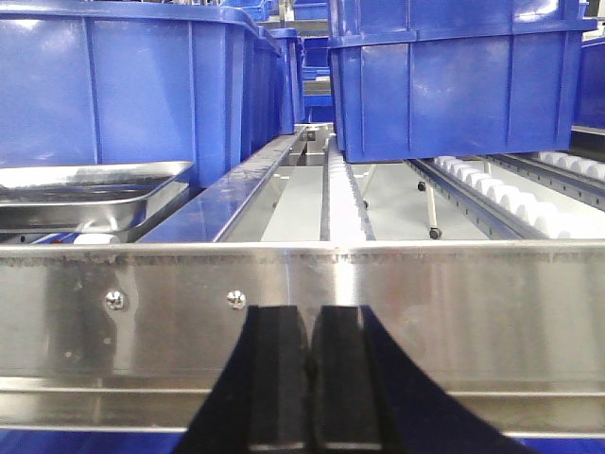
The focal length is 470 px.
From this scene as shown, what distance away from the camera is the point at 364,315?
108 mm

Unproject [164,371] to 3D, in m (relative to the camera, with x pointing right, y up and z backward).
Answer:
(-0.064, -0.075, -0.221)

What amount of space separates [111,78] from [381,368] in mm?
428

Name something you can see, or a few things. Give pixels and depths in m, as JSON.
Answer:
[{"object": "silver trays", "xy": [90, 188], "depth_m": 0.420}]

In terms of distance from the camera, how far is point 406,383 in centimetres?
8.3

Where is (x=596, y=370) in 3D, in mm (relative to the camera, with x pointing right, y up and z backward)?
(131, -71, -209)

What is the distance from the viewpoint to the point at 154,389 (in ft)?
0.742

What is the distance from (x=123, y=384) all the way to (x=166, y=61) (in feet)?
1.025

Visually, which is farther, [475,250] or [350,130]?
[350,130]

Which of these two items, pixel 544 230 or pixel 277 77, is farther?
pixel 277 77

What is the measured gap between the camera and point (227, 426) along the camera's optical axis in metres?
0.075

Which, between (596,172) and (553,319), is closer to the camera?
(553,319)

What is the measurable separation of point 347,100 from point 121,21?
0.330 m

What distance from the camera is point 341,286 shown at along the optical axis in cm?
21.7

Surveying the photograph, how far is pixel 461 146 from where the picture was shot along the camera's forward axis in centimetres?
66.6

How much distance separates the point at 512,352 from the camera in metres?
0.218

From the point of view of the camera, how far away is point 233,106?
48.7 cm

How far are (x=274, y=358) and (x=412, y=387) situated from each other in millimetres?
27
